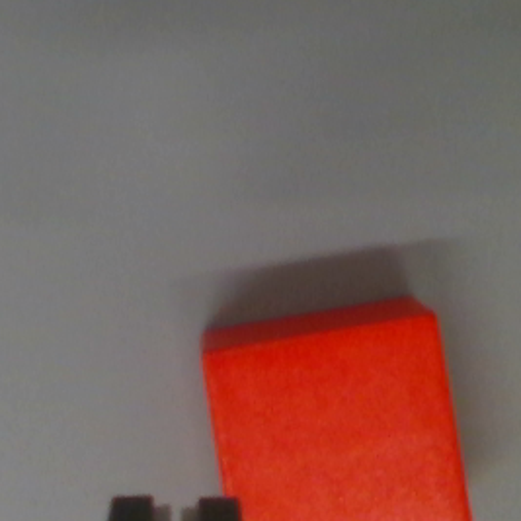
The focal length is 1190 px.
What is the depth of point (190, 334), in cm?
24.3
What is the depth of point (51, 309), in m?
0.243
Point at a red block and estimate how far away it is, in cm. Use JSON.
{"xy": [336, 438], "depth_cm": 22.5}
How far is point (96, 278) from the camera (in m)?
0.243
